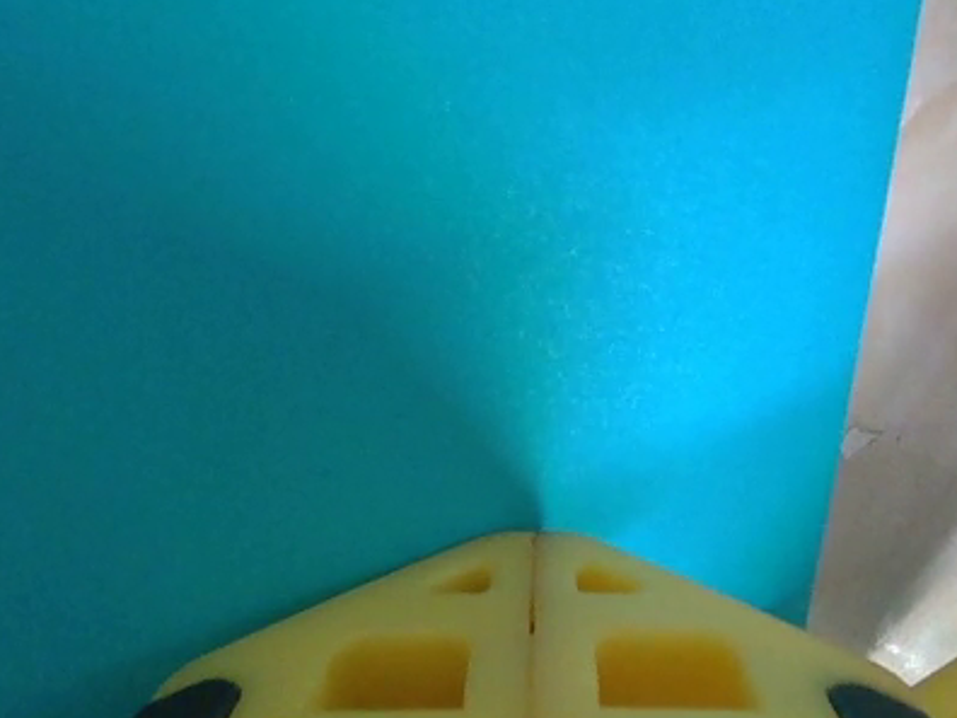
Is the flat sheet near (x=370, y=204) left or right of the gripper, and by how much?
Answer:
left: 1.1 cm
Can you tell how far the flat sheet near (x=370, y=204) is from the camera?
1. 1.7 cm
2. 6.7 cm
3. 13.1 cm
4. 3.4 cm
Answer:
2
